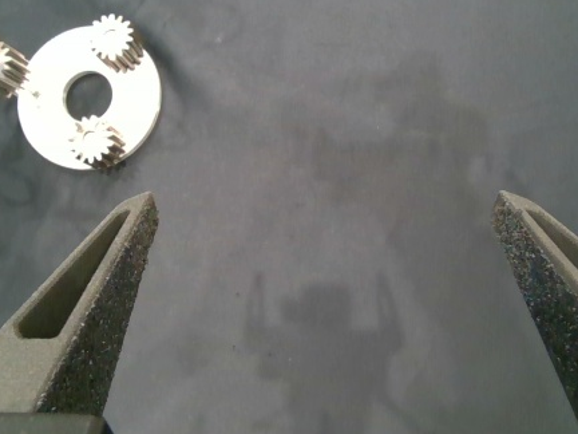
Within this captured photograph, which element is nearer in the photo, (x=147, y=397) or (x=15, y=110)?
(x=147, y=397)

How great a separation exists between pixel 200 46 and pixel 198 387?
1.018 ft

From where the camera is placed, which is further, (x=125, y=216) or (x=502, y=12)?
(x=502, y=12)

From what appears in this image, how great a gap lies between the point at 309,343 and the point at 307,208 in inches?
4.59

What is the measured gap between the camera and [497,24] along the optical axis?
0.39m

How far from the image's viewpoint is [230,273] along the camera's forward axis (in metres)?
0.38

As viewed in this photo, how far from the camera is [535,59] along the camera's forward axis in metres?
0.38

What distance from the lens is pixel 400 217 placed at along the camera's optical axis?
14.84 inches

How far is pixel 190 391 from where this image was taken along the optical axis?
37.2 centimetres

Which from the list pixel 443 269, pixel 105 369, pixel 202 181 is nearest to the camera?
pixel 105 369

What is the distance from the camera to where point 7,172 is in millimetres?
409

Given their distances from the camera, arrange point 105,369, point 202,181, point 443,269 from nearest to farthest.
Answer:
point 105,369, point 443,269, point 202,181

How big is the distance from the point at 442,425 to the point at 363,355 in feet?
0.28

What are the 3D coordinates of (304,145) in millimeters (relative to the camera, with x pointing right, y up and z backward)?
(13, 64, -391)

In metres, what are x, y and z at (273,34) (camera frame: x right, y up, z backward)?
(-0.015, 0.169, -0.405)

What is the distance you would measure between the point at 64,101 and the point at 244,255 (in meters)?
0.23

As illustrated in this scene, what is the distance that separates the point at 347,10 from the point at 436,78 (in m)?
0.10

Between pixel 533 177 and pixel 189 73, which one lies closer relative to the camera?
pixel 533 177

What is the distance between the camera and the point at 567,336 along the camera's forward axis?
0.09 m

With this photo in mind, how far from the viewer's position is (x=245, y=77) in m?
0.40

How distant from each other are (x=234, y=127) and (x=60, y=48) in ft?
0.60

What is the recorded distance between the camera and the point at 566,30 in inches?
15.17

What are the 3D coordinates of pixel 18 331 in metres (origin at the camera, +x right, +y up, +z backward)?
(-0.049, -0.021, -0.077)
